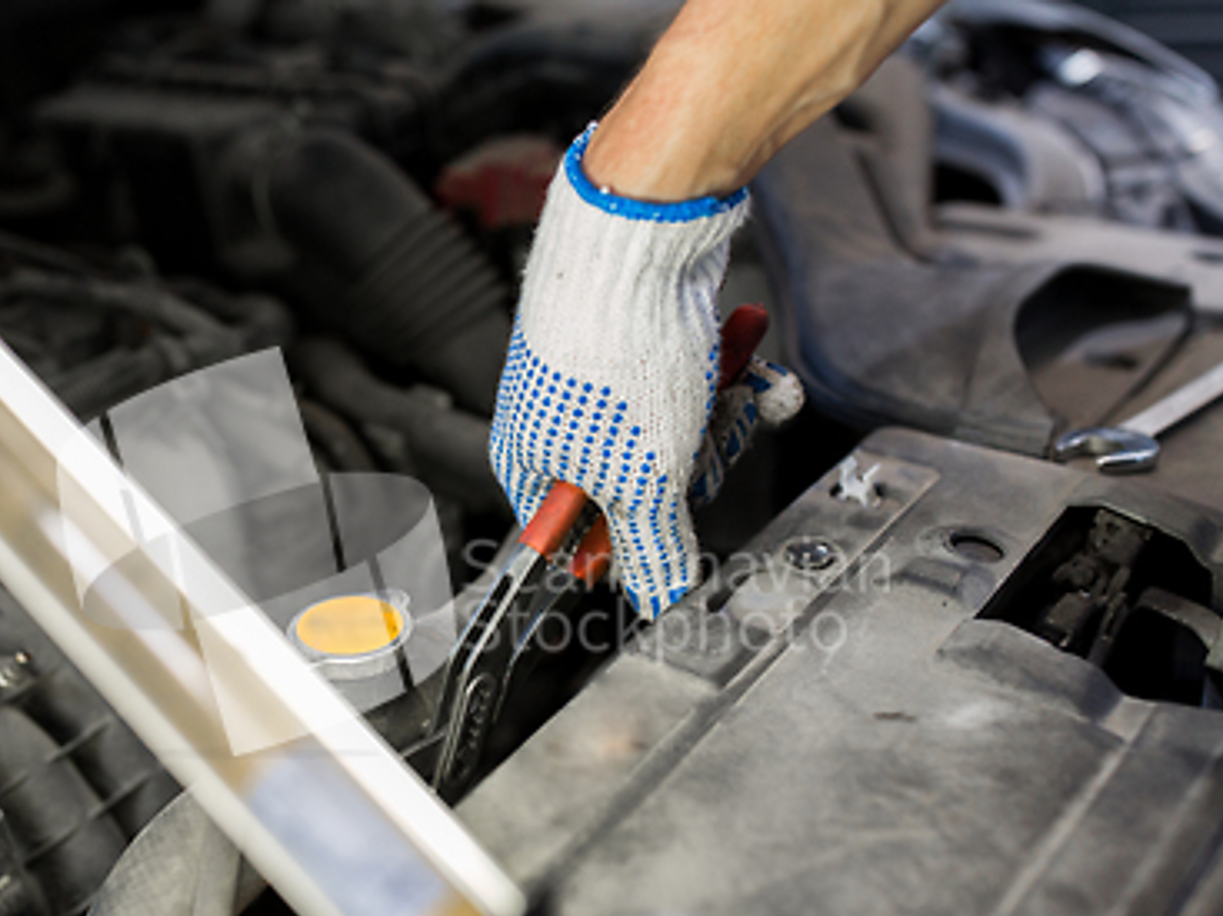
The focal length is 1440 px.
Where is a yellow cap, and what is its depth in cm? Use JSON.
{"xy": [351, 624], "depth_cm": 49.7}
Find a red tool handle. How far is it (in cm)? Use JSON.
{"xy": [574, 497], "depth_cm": 51.9}
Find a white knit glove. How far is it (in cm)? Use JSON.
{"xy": [628, 374], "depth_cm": 50.5}
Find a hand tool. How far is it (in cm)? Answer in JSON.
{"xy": [538, 594], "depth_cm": 50.5}
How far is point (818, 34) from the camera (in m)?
0.488
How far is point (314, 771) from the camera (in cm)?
38.7
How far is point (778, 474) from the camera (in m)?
0.728
